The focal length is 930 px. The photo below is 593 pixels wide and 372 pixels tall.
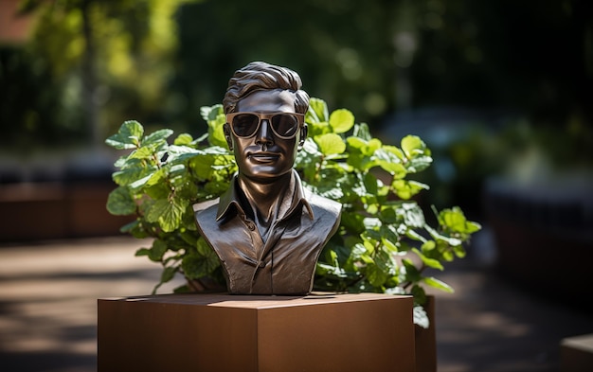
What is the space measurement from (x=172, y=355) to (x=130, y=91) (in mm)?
41632

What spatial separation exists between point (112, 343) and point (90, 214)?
14.0 metres

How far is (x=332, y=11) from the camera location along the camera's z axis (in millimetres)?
29922

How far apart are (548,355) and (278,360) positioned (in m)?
4.13

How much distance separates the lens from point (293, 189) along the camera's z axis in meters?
4.75

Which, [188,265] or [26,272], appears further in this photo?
[26,272]

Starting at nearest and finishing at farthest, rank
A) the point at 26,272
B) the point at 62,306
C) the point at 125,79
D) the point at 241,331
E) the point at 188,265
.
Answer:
the point at 241,331
the point at 188,265
the point at 62,306
the point at 26,272
the point at 125,79

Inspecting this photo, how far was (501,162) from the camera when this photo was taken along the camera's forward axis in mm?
20016

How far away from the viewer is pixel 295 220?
4.70 metres

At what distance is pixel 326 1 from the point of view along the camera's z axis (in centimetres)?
3002

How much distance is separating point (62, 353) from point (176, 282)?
14.9 feet

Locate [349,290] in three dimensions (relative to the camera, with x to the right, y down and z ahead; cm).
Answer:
(29, 58, 517)

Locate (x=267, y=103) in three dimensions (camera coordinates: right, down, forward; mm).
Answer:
(-144, -410, 4629)

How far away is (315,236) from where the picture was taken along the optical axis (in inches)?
181

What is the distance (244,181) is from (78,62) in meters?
25.7

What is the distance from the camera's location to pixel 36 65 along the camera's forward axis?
26500mm

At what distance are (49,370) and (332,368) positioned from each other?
3228 millimetres

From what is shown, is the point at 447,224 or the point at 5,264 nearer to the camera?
the point at 447,224

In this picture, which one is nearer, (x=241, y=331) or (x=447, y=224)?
(x=241, y=331)

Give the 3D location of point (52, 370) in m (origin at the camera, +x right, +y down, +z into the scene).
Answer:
(-1.78, 1.35, 6.80)

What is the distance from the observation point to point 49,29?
23719 millimetres

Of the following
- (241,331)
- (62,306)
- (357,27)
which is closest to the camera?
(241,331)

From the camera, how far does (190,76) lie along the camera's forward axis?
33.2m
